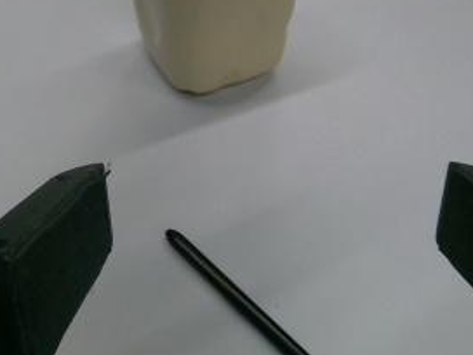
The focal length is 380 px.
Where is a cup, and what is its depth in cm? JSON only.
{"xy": [218, 16], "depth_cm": 19.0}
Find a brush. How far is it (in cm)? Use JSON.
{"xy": [240, 303], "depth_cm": 16.3}
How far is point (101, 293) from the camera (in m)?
0.16
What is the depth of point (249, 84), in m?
0.25
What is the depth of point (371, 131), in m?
0.23
